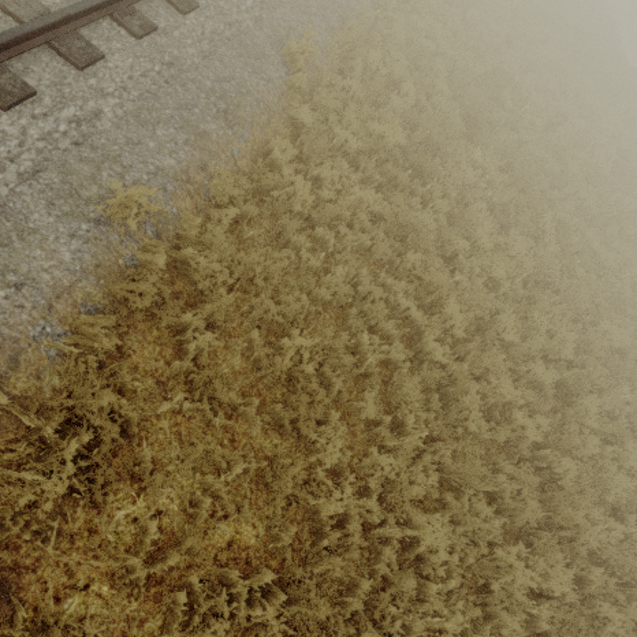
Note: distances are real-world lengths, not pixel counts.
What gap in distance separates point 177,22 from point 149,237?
341cm

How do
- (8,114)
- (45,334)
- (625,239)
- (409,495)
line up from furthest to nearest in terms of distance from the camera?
1. (625,239)
2. (409,495)
3. (8,114)
4. (45,334)

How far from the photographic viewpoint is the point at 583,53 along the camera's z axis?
20.2 meters

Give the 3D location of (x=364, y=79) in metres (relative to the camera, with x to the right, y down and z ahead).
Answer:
(0.93, -5.07, 9.40)

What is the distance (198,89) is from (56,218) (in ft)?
9.58

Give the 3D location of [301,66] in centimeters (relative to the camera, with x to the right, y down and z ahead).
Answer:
(-32, -424, 737)

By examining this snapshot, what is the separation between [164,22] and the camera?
5.78 meters

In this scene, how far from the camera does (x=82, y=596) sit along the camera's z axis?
11.2 ft

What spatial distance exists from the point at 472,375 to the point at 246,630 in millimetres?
4853

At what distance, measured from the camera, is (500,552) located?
17.5ft

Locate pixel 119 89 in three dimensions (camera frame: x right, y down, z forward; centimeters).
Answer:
(-233, -266, 496)

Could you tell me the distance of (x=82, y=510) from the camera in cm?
366

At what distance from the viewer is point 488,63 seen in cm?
1271

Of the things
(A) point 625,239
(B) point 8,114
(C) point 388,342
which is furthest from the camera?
(A) point 625,239

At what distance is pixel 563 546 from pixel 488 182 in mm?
7626

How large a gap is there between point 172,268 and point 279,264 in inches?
49.9

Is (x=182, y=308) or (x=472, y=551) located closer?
(x=182, y=308)

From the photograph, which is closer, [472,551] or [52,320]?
[52,320]

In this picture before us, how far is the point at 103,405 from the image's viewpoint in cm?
367

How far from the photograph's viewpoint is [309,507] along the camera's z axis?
15.4ft

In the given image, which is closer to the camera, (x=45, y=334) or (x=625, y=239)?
(x=45, y=334)

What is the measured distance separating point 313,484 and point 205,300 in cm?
244

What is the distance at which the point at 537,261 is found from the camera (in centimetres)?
936
